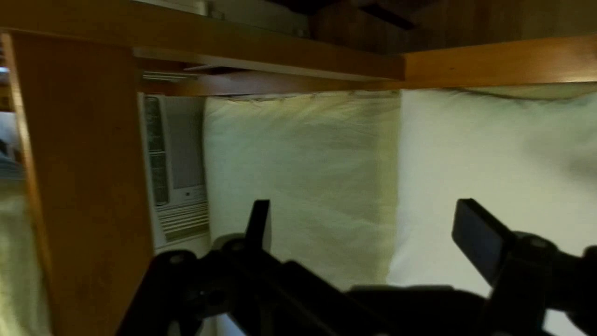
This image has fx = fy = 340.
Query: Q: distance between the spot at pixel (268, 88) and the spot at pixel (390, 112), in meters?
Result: 0.429
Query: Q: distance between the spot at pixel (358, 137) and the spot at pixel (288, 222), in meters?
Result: 0.407
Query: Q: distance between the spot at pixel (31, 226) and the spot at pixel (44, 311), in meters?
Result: 0.076
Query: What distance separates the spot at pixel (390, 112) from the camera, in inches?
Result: 31.8
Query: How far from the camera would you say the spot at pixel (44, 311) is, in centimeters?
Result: 29.8
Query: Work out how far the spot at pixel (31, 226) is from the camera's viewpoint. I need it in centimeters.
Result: 29.0
